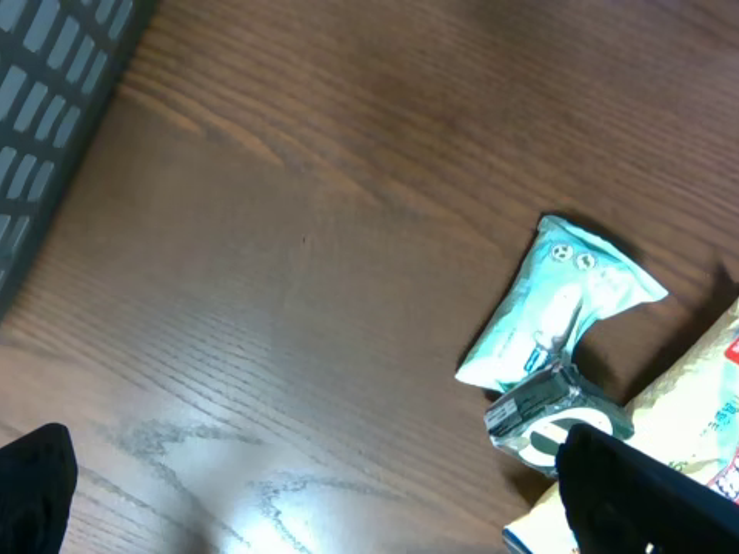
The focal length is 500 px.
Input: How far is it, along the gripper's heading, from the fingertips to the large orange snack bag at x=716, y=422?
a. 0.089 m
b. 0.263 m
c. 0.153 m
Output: c
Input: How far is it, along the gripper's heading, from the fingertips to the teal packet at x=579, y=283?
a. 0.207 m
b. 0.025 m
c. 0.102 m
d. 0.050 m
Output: a
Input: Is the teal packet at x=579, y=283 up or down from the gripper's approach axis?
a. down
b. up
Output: a
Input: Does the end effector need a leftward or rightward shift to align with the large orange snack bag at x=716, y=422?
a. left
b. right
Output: b
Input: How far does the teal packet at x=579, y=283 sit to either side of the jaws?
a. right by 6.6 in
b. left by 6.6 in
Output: a
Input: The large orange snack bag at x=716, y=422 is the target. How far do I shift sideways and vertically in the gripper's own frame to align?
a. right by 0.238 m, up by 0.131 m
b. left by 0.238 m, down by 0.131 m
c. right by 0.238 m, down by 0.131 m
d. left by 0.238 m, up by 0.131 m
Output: c
